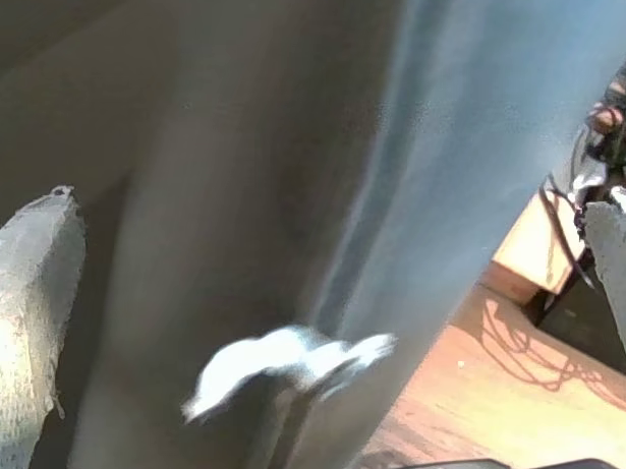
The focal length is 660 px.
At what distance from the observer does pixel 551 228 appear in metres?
0.853

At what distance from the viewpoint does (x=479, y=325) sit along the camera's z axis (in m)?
0.882

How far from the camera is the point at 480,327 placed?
882 millimetres

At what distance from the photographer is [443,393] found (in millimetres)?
835

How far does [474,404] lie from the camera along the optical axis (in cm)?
84.6

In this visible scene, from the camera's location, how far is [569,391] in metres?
0.860
